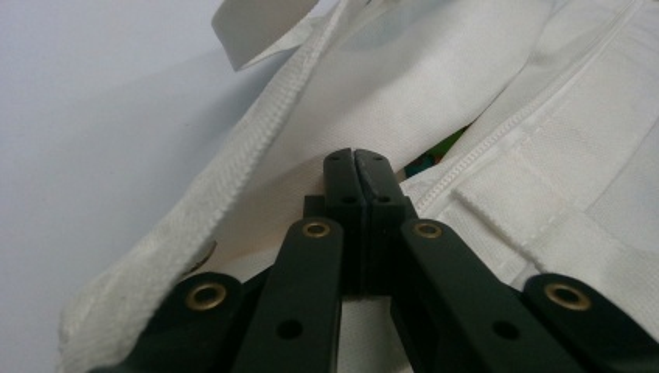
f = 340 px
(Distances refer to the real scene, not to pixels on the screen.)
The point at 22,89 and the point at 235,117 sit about 4.6 inches from each other.
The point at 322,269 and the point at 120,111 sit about 7.4 inches from each other.
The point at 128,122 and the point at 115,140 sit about 0.5 inches from each other.
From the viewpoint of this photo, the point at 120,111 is 7.7 inches away.
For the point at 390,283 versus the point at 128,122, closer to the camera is the point at 390,283.
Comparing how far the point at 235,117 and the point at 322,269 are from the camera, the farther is the point at 235,117.
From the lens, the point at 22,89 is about 7.4 inches away.
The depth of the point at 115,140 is 7.4 inches.
